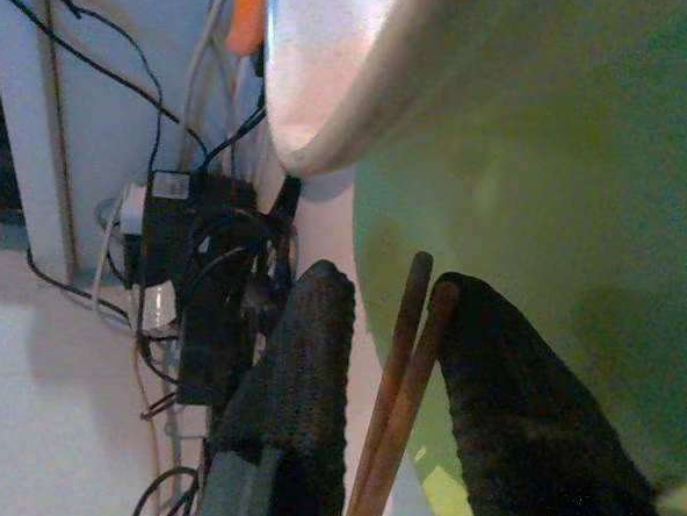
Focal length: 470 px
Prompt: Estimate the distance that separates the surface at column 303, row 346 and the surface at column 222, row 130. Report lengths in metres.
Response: 0.48

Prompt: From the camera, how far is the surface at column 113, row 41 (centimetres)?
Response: 43

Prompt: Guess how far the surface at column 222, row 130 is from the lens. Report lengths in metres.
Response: 0.51

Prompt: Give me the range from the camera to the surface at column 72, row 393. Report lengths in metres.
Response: 0.55

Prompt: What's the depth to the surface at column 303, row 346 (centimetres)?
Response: 7

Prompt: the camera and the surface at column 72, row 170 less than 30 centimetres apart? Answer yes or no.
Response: no

